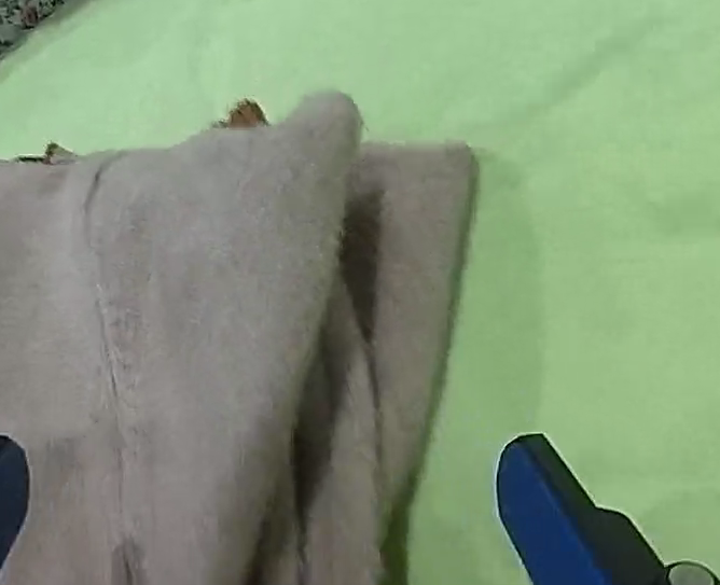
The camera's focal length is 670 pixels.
**Question:** Give a pixel on a folded beige garment, and its distance along the optical axis in mm.
**Answer:** <161, 393>, 165mm

**Question:** Looking at this photo, what's the depth of pixel <392, 532>? Give it in mm. No need to be exact. Reply in plain English.
**Answer:** Looks like 164mm.

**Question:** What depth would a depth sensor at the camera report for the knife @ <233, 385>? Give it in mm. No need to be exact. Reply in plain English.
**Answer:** This photo doesn't show any knife.

